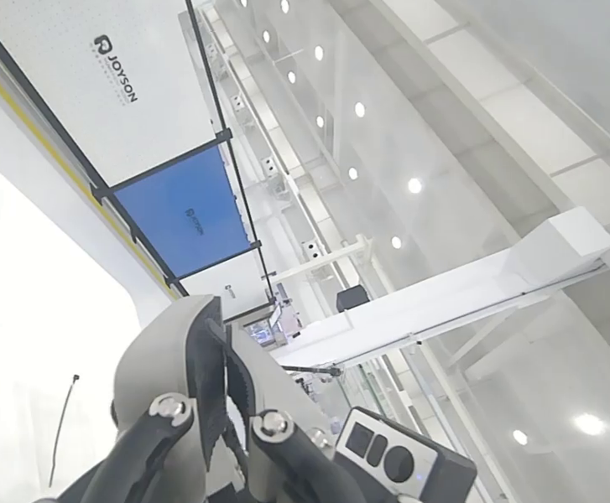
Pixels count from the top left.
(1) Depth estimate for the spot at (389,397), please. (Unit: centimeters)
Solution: 515.6
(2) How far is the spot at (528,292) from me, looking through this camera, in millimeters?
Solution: 3188
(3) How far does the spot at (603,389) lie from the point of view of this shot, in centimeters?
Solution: 332.6
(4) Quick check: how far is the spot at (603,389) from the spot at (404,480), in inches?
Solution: 157.5
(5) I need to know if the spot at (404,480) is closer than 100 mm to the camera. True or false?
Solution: False.
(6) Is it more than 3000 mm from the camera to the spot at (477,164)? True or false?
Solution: True.
